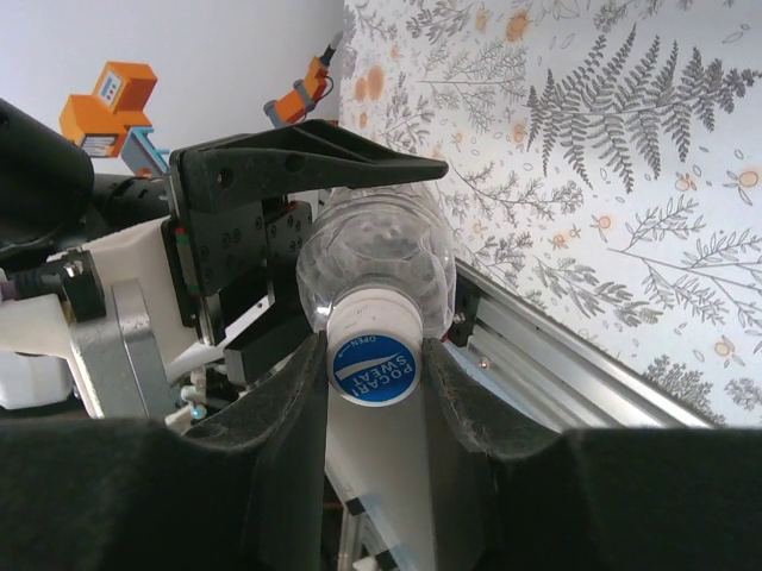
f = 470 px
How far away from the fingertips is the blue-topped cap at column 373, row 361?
14mm
